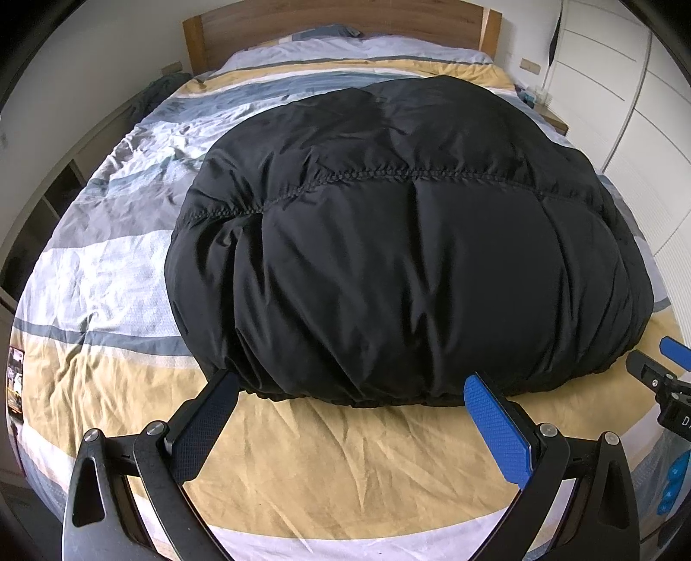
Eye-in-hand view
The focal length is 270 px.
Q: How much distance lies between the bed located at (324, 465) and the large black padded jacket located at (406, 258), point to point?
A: 0.185 metres
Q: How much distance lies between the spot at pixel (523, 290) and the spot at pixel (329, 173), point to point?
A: 0.150 metres
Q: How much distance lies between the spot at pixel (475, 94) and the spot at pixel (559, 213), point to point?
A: 0.150 metres
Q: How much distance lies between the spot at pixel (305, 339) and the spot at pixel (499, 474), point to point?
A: 0.224 metres
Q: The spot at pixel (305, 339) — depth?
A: 0.144 metres
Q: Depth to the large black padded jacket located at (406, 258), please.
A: 0.141 metres
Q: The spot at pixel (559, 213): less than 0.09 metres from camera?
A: Nope
